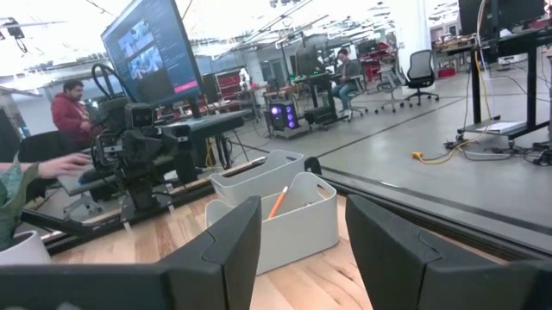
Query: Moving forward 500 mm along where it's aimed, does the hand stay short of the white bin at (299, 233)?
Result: no
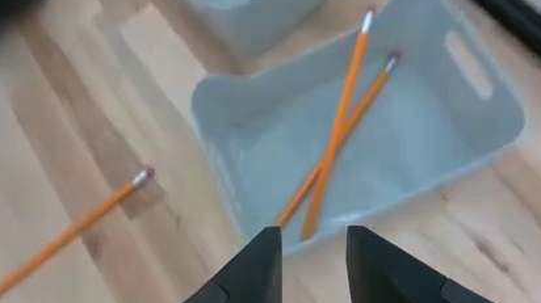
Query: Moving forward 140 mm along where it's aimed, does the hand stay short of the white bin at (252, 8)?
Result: yes
